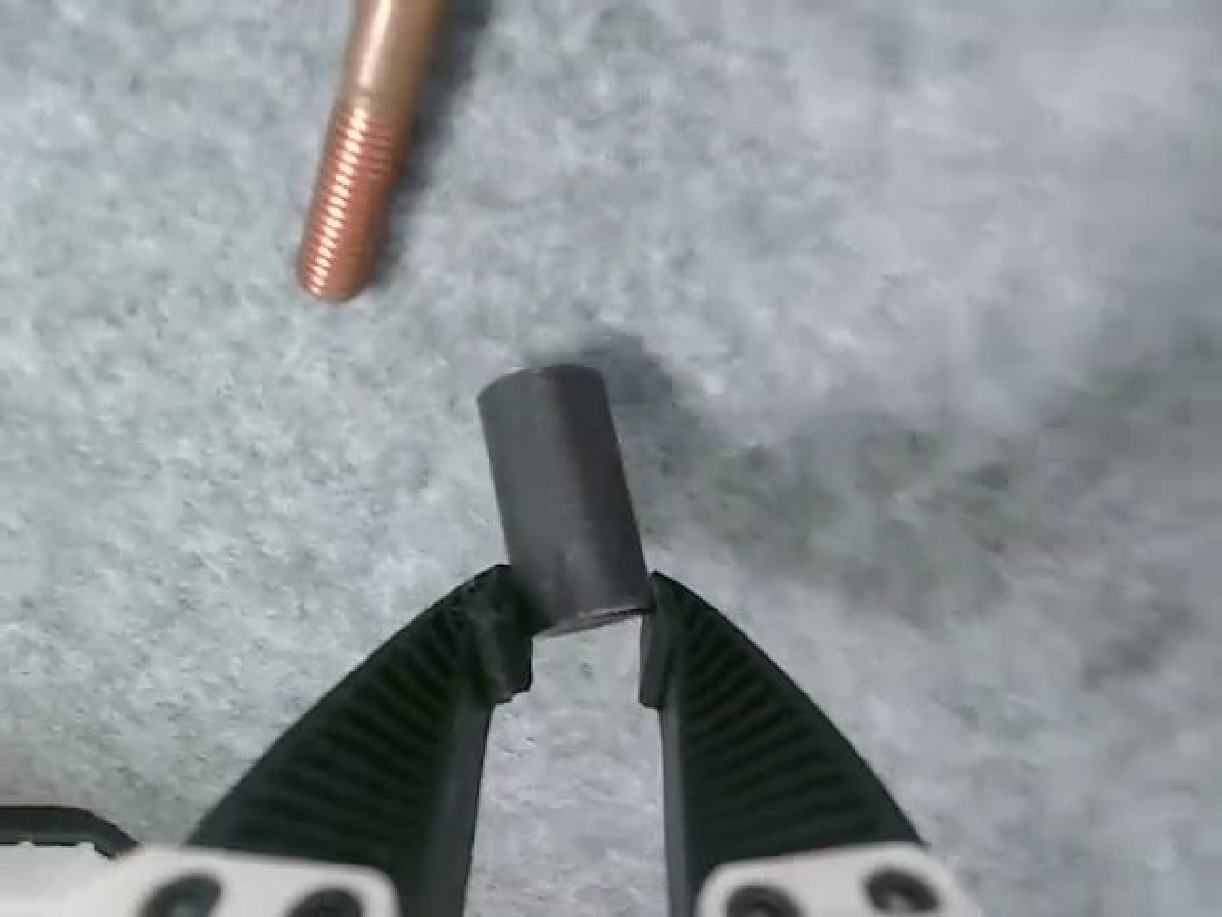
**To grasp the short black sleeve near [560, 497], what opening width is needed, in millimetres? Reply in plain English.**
The short black sleeve near [560, 497] has a width of 18 millimetres.

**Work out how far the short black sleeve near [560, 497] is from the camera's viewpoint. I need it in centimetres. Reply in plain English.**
Seen from the camera, the short black sleeve near [560, 497] lies at a depth of 11 centimetres.

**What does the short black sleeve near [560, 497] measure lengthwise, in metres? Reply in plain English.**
End to end, the short black sleeve near [560, 497] spans about 0.03 metres.

